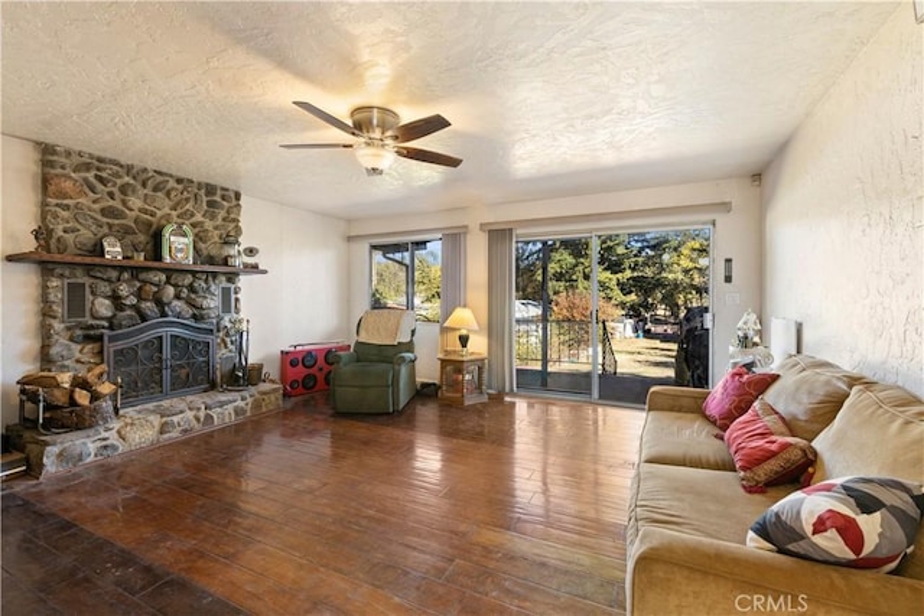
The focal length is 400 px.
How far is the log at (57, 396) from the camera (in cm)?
287.7
